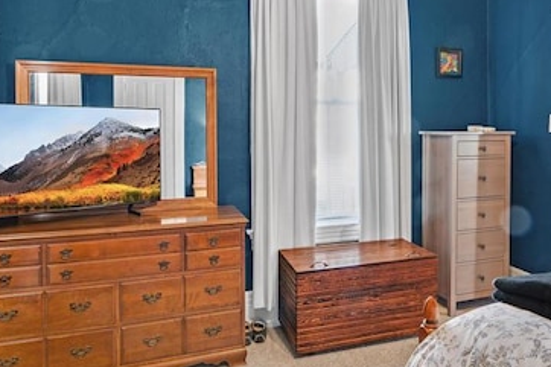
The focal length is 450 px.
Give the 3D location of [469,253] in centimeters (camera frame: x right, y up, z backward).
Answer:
(142, -51, -318)

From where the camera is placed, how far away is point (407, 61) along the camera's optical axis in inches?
127

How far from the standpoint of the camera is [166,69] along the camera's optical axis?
2.93 m

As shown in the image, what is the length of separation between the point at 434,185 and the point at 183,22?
214 centimetres

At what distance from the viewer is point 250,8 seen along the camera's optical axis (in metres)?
3.01

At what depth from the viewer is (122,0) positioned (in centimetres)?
290

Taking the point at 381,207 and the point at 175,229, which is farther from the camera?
the point at 381,207

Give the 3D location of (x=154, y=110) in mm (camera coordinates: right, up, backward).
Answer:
(-730, 459, -2850)

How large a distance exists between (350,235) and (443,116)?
4.04ft

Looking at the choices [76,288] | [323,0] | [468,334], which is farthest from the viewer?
[323,0]

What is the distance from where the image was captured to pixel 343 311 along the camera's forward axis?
2.78m

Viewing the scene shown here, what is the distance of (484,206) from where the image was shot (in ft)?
10.4

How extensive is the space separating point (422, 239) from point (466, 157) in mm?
788

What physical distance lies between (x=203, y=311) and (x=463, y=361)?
1.59m

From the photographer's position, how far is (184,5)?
2975 mm

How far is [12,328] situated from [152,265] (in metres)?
0.67

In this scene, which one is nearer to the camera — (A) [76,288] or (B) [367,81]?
(A) [76,288]

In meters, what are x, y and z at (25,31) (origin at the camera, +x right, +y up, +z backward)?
(-1.47, 0.92, -2.81)

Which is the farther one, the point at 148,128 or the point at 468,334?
the point at 148,128

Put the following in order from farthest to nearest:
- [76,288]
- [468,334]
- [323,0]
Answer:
[323,0]
[76,288]
[468,334]

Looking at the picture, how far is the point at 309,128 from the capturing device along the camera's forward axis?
123 inches

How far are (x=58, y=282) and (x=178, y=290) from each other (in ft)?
1.88

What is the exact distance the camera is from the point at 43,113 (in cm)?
255
